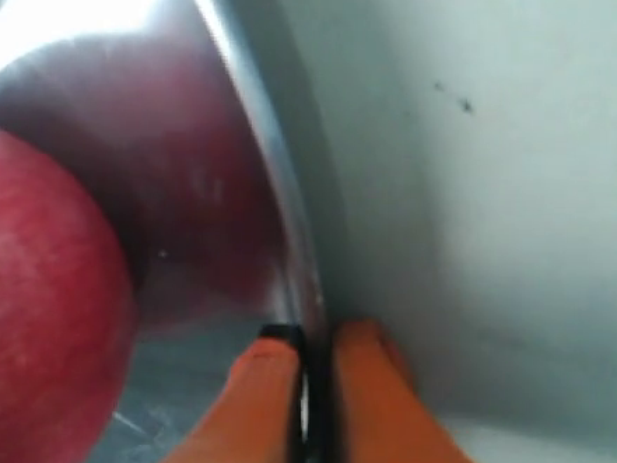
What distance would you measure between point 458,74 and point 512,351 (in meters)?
0.05

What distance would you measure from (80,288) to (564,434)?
84mm

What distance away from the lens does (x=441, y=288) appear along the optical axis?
0.384ft

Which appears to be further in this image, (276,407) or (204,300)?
(204,300)

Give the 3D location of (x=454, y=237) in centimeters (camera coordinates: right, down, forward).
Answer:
(2.3, 0.1, 11.1)

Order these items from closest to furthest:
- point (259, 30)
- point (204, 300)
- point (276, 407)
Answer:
point (276, 407), point (259, 30), point (204, 300)

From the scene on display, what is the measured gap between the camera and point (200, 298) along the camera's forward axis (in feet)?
0.42

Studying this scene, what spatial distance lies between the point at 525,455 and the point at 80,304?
8.1 centimetres

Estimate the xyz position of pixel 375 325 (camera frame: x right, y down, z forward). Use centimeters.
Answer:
(1.1, 1.5, 11.3)

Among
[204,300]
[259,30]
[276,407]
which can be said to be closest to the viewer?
[276,407]

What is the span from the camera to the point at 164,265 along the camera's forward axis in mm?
129

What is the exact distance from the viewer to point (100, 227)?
0.394 feet

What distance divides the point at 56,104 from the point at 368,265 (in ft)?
0.20

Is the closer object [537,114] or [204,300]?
[537,114]

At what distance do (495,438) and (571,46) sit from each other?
7.2cm

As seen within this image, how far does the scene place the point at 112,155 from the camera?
12.3cm

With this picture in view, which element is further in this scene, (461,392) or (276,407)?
(461,392)

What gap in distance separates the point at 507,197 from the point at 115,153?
2.67 inches

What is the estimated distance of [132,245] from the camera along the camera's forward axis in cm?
12.9

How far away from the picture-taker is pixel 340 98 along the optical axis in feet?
0.35

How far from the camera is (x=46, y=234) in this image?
0.11 meters

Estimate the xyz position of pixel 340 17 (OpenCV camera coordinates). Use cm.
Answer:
(0.5, -3.2, 10.2)

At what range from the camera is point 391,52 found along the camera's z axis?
10.1 centimetres
